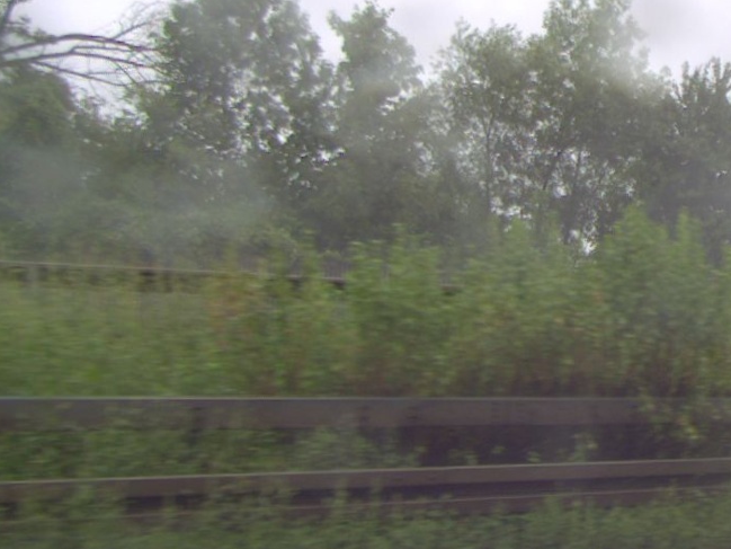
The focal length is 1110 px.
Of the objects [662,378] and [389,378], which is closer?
[389,378]

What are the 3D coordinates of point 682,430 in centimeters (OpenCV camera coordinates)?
(225, 106, 767)

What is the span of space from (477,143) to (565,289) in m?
30.5

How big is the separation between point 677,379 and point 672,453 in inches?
21.0

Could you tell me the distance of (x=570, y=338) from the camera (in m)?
7.70

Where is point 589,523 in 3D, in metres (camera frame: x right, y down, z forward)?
(1.49, 1.60, 7.24)

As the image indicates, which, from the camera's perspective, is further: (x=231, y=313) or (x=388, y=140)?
(x=388, y=140)

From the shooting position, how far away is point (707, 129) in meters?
34.7

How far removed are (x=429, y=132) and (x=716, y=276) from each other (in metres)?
27.1

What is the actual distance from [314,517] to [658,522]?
2380 mm

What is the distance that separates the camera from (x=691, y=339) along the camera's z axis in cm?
768

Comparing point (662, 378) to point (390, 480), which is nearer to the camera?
point (390, 480)

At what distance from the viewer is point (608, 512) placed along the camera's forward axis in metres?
7.34

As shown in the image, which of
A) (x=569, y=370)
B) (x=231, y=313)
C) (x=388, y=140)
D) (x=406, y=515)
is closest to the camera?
(x=406, y=515)

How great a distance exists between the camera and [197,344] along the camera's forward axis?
8.24 m

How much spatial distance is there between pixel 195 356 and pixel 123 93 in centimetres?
2710

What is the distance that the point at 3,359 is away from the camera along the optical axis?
681 centimetres

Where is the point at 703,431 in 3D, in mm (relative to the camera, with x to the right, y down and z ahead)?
(2501, 1118, 7967)

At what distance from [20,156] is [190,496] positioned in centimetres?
2311

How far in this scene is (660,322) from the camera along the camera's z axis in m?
7.78

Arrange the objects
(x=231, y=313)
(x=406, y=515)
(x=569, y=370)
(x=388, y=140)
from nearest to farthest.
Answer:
(x=406, y=515), (x=231, y=313), (x=569, y=370), (x=388, y=140)

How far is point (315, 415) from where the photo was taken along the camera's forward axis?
6.98 metres

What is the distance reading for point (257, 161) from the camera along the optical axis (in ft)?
105
